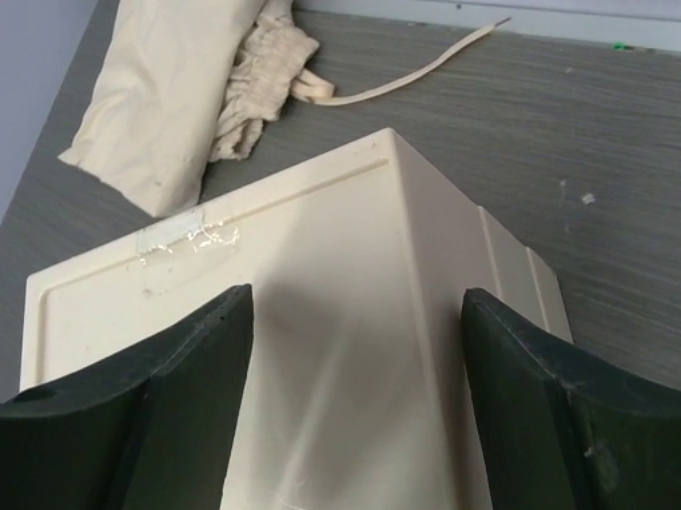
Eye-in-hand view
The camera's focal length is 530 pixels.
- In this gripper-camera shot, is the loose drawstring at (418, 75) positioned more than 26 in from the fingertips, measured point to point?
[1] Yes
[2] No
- [2] No
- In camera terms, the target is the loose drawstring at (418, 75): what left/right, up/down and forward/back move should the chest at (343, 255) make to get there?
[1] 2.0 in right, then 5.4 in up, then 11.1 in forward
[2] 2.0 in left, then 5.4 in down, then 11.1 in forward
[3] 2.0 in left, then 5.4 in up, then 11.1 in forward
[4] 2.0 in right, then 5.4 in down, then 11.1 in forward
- [1] 2.0 in right, then 5.4 in up, then 11.1 in forward
